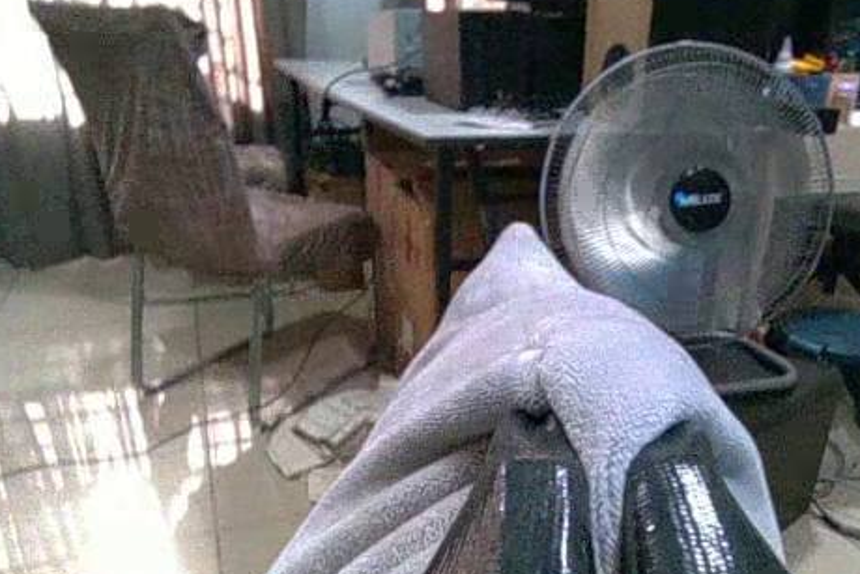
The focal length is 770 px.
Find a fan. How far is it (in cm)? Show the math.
Pixel: (690, 178)
Edges: (543, 178), (824, 243)
Apparent span = √((824 - 543)² + (243 - 178)²) = 288 px
True span ≈ 41.2 cm
Depth = focal length · true span / apparent span = 770 · 41.2 / 288 = 110.2 cm
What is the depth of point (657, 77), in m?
1.043
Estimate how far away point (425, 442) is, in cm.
11.0
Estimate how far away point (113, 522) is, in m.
1.241
